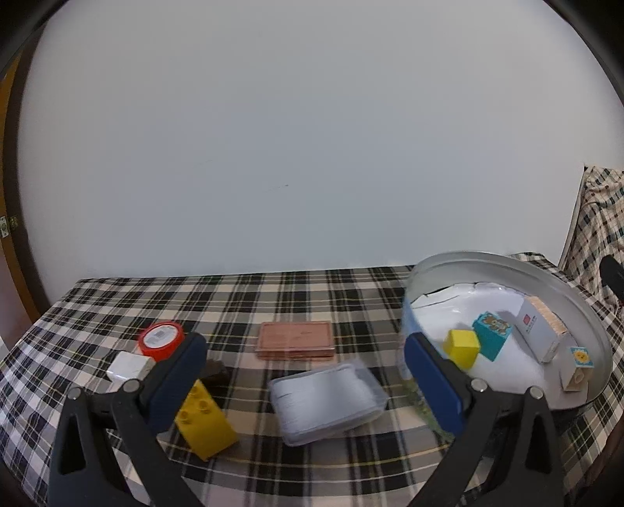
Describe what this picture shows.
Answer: Two dark gripper arms reach over a table with a checked cloth, where small blocks and boxes lie about and a round container on the right holds several more, in front of a plain pale wall.
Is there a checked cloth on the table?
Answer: Yes, there is.
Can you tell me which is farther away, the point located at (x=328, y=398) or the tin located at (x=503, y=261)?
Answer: The tin
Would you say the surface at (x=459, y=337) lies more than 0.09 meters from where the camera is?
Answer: Yes
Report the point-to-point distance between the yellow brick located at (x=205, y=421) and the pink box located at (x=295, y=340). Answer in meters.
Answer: 0.119 meters
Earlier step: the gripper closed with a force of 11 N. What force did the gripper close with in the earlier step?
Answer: 11 N
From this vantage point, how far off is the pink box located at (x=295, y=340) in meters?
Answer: 0.220 meters
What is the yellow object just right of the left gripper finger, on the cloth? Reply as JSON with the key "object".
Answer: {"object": "yellow toy brick"}
